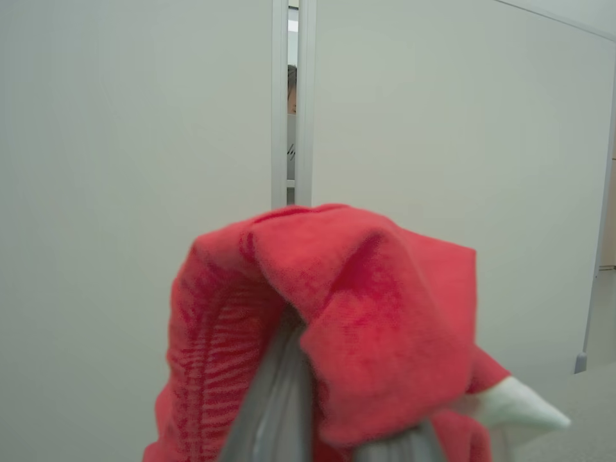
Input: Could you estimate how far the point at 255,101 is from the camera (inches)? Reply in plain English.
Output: It's about 25.2 inches away.
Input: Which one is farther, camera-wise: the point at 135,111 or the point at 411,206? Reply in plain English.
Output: The point at 411,206 lies farther out.
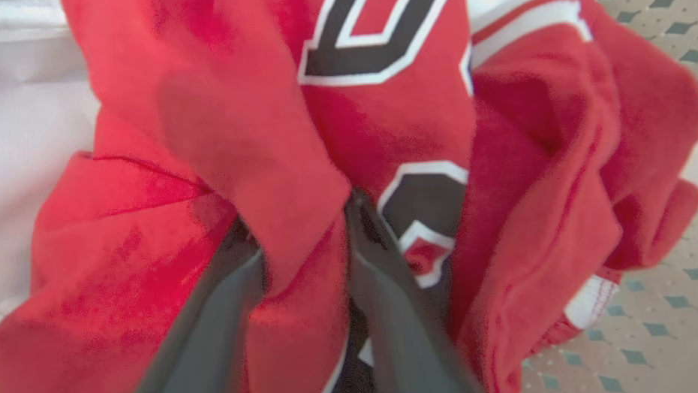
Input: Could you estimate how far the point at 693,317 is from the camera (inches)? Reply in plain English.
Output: It's about 5.4 inches away.
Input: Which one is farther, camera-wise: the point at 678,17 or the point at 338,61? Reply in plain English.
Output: The point at 678,17 lies farther out.
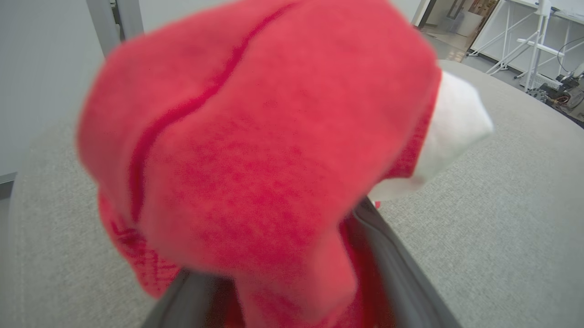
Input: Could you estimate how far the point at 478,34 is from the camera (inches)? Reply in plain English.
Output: It's about 114.3 inches away.
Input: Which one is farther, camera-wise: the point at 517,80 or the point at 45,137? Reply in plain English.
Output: The point at 517,80 lies farther out.
